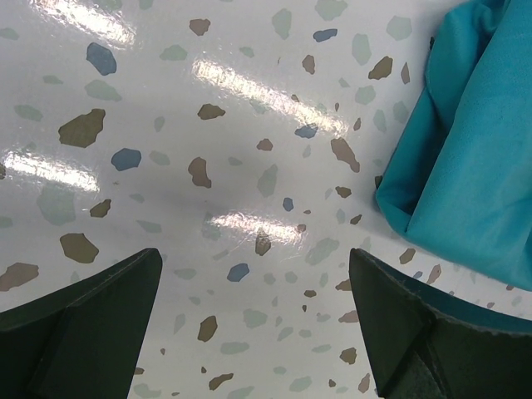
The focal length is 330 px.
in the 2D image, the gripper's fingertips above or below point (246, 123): Below.
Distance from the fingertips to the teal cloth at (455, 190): 0.132 m.
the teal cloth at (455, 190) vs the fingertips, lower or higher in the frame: Higher.
